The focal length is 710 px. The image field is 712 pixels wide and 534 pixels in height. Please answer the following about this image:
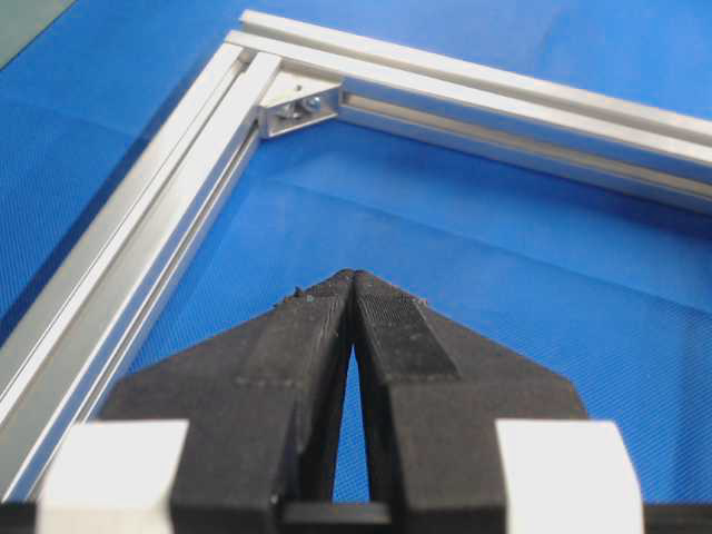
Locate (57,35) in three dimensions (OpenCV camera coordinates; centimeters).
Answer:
(-14.6, -11.6, 35.9)

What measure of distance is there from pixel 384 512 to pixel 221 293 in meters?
0.20

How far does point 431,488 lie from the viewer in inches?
2.46

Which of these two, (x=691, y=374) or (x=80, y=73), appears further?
(x=80, y=73)

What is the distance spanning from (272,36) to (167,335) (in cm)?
15.4

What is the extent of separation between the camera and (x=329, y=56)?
0.32m

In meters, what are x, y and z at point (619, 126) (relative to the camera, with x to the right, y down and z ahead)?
(0.119, -0.059, 0.305)

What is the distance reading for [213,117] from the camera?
0.29m

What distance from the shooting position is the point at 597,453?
0.07m

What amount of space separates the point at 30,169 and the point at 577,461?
0.940ft

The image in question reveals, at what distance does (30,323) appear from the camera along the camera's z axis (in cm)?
21.8

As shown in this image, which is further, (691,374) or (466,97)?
(466,97)

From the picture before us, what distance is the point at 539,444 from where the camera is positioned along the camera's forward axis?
0.07m

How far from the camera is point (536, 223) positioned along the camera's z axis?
11.87 inches

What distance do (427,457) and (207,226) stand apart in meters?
0.23

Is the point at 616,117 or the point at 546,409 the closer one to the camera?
the point at 546,409

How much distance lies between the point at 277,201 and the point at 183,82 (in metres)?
0.09

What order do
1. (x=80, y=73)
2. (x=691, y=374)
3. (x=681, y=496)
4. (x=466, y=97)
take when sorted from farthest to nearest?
(x=80, y=73) > (x=466, y=97) > (x=691, y=374) > (x=681, y=496)

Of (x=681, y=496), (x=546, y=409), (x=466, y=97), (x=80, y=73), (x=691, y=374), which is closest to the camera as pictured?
(x=546, y=409)

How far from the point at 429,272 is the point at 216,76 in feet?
0.42

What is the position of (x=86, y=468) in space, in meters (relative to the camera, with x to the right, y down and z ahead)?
(-0.023, 0.019, 0.064)

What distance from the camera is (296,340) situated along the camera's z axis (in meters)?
0.10

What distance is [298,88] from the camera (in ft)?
1.03
